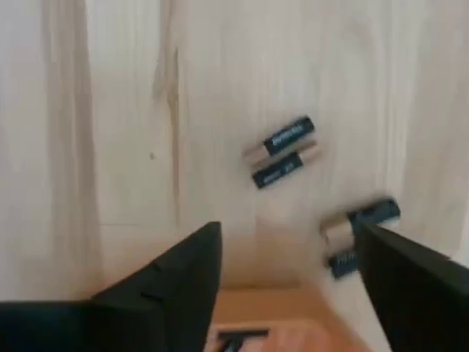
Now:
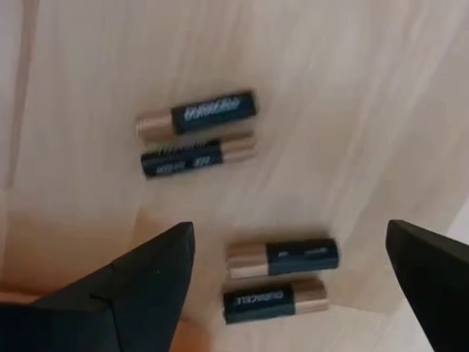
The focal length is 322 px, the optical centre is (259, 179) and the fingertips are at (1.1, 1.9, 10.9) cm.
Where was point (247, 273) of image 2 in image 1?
[338, 239]
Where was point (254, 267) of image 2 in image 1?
[342, 233]
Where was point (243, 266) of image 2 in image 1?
[335, 233]
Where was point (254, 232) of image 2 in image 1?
[335, 207]
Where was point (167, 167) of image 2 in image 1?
[270, 177]
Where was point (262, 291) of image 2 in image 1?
[352, 249]
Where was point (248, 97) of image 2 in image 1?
[306, 120]
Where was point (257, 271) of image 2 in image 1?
[344, 235]
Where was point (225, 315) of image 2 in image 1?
[333, 274]
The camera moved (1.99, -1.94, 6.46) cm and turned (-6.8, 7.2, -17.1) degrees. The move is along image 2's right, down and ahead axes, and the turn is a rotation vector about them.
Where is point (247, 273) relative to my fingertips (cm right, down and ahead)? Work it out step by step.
Same point in image 1: (338, 239)
Lens distortion: small
With the camera's turn undone = (338, 239) rotated by (6.8, -7.2, 17.1) degrees = (281, 214)
Shift in y = 214 - 273 = -59 px
Pixels from centre = 214 - 179 = 35 px
Depth = (focal length * move down - pixels from centre * move ahead) / shift = (322 * (-1.94) - 35 * 6.46) / (-59) = (-624.68 - 226.1) / (-59) = -850.78 / (-59) = 14.4 cm
Right of the camera = (x - centre x) * depth / focal length = (247 - 259) * 14.4 / 322 = -0.5 cm
Down from the camera = (y - centre y) * depth / focal length = (273 - 179) * 14.4 / 322 = 4.2 cm
From the fingertips = (right, down, depth) - fingertips = (-0.5, 4.2, 14.4) - (1.1, 1.9, 10.9) = (-1.6, 2.3, 3.5) cm
Would the fingertips close on that exact spot? no
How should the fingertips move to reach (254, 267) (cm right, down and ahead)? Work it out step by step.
Same point in image 1: (342, 233)
Lens distortion: small
With the camera's turn undone = (342, 233) rotated by (6.8, -7.2, 17.1) degrees = (286, 209)
Shift in y = 209 - 267 = -58 px
Pixels from centre = 209 - 179 = 30 px
Depth = (focal length * move down - pixels from centre * move ahead) / shift = (322 * (-1.94) - 30 * 6.46) / (-58) = (-624.68 - 193.8) / (-58) = -818.48 / (-58) = 14.1 cm
Right of the camera = (x - centre x) * depth / focal length = (254 - 259) * 14.1 / 322 = -0.2 cm
Down from the camera = (y - centre y) * depth / focal length = (267 - 179) * 14.1 / 322 = 3.9 cm
From the fingertips = (right, down, depth) - fingertips = (-0.2, 3.9, 14.1) - (1.1, 1.9, 10.9) = (-1.3, 2.0, 3.2) cm
Would the fingertips close on that exact spot? no
